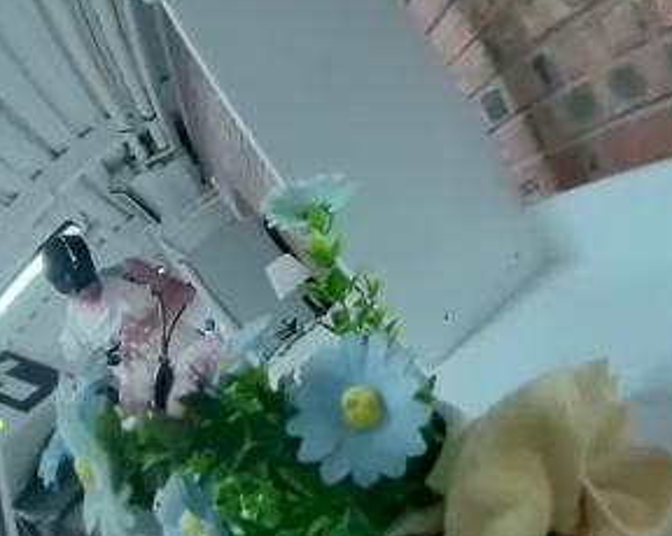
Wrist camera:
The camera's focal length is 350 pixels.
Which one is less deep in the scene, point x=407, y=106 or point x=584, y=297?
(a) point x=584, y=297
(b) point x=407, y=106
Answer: a
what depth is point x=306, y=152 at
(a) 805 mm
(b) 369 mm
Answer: b
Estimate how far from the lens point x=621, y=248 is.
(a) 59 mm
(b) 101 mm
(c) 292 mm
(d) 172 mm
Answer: c
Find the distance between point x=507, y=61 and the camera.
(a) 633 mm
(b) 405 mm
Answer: b
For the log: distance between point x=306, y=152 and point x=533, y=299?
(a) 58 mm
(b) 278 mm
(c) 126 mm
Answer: b
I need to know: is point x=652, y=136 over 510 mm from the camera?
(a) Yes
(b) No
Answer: b
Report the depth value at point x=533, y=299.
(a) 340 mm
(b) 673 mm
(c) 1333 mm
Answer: a
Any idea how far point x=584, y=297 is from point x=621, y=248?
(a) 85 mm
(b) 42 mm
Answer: a
